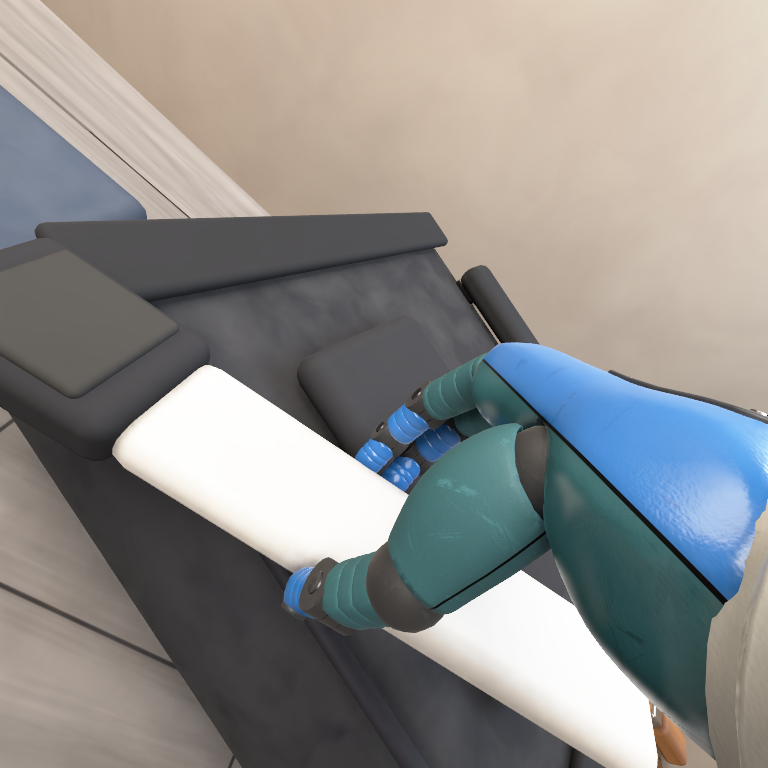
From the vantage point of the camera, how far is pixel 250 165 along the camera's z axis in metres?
1.228

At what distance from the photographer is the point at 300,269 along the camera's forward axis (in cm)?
29.4

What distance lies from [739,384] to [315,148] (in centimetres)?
152.5

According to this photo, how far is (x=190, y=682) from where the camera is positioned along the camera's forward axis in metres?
0.210

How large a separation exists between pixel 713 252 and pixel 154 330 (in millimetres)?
1350

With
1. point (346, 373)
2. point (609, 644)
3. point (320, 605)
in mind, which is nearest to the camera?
point (609, 644)

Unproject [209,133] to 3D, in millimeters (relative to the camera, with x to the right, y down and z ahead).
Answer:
(-541, -776, 1198)

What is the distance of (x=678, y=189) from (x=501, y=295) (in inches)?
33.33

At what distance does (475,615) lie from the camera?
0.158 meters

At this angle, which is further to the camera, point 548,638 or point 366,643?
point 366,643

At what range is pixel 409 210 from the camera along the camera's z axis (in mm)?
1182

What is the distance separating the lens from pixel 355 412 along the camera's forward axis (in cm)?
23.8

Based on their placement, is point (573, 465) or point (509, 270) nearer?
point (573, 465)

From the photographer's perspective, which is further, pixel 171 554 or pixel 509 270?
pixel 509 270

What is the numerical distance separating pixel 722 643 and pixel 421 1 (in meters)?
1.219

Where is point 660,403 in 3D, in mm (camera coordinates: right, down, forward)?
(48, 3, 66)

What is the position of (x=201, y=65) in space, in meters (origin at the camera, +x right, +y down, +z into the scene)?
(-0.510, -0.890, 1.081)

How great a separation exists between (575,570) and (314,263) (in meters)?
0.285

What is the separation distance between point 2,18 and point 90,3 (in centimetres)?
100.8

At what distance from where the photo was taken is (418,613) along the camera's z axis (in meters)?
0.091

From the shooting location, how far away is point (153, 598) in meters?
0.204

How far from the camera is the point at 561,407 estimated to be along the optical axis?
3.20 inches

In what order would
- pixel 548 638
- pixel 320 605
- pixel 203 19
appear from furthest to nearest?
1. pixel 203 19
2. pixel 548 638
3. pixel 320 605
